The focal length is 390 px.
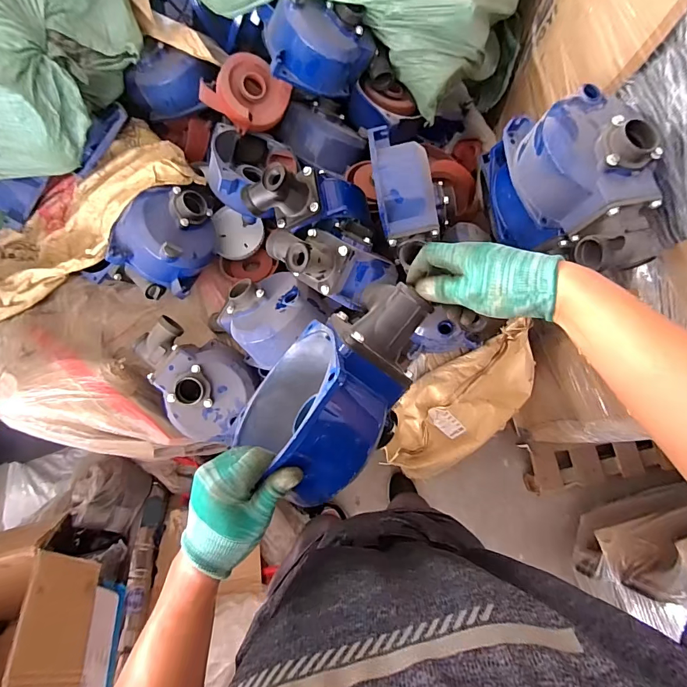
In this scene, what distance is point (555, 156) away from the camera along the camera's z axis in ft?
1.948

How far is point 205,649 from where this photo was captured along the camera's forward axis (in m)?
0.385

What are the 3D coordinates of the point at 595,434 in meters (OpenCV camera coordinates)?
(0.635, 0.230, 0.984)

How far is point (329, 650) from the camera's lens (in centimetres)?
28.4

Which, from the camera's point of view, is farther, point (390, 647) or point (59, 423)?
point (59, 423)

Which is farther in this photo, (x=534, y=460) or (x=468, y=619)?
(x=534, y=460)

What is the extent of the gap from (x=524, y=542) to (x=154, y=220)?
5.015 ft

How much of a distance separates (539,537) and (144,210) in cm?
157.1

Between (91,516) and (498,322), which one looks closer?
(498,322)

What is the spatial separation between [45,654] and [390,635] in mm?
803

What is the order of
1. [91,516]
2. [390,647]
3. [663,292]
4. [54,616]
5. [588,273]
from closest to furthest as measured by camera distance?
[390,647] < [588,273] < [663,292] < [54,616] < [91,516]

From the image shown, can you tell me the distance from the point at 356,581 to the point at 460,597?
4.21 inches

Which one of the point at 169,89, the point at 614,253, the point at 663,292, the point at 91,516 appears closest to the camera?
the point at 614,253

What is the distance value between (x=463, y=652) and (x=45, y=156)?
107.9 cm

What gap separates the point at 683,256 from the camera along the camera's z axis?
60.4 cm

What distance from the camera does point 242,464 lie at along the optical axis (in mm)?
375

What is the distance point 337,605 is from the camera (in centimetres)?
34.1

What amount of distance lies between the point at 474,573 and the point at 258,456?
21.8 centimetres

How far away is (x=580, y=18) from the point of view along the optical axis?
722mm

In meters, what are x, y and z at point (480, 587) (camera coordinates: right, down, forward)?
(0.107, 0.190, 0.305)

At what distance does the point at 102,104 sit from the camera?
3.007ft

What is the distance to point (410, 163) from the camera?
2.350 ft

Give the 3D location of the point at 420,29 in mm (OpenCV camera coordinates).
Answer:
(163, -662, 823)
